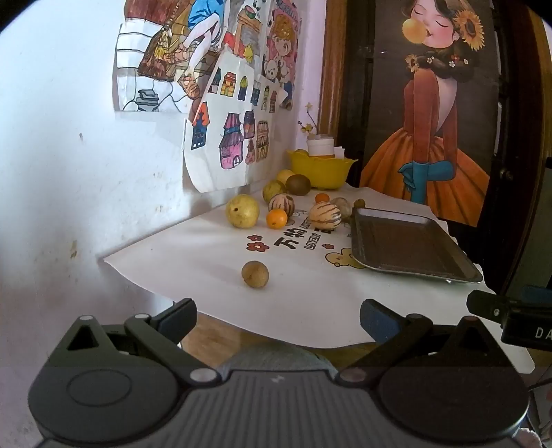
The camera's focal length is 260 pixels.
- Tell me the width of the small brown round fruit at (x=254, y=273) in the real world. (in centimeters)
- 2.8cm
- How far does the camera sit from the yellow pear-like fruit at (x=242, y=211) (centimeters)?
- 37.0cm
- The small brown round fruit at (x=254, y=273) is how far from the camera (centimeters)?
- 24.5cm
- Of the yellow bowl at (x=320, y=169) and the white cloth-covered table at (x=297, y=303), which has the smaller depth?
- The white cloth-covered table
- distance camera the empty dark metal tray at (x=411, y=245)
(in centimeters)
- 40.1cm
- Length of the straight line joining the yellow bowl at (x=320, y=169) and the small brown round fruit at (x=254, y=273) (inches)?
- 20.2in
